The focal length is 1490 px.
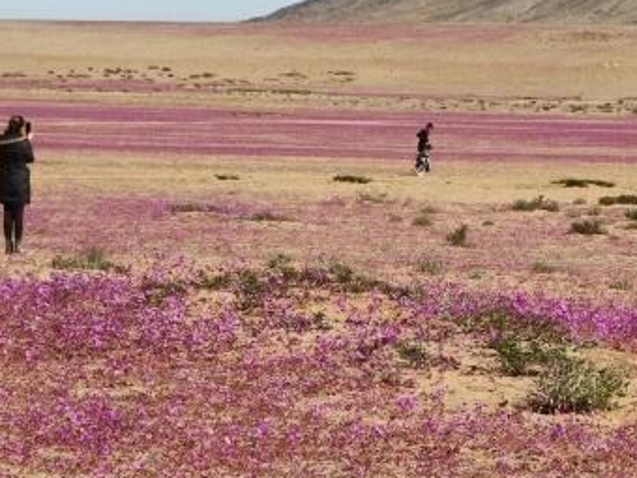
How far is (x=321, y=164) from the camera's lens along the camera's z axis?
5147 centimetres

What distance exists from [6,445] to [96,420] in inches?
34.2

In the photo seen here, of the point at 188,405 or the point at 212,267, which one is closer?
the point at 188,405

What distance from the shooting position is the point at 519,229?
102 feet

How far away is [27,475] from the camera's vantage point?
11.1 meters

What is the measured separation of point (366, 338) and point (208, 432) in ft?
10.5

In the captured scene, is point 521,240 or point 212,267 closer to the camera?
point 212,267

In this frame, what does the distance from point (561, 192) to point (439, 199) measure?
4762mm

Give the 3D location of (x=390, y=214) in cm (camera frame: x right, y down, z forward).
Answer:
(161, -54, 3349)

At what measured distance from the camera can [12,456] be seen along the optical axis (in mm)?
11536

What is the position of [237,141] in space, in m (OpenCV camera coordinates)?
(-3.26, -3.98, 61.54)

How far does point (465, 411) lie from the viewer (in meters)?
12.9

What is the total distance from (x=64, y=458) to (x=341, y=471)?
2.05m

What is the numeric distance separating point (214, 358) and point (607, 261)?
11378 millimetres

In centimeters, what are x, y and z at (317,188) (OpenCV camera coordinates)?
(-1, -139, 4121)

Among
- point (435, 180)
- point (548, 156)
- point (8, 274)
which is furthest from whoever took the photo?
point (548, 156)

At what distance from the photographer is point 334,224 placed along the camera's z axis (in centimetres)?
3089

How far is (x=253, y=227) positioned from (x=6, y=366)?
49.4ft

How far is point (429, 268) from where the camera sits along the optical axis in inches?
836

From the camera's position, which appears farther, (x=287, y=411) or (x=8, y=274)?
(x=8, y=274)

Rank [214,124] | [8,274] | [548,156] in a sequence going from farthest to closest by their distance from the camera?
[214,124]
[548,156]
[8,274]

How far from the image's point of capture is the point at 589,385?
13.0 metres

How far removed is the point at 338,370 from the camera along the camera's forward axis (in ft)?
46.9
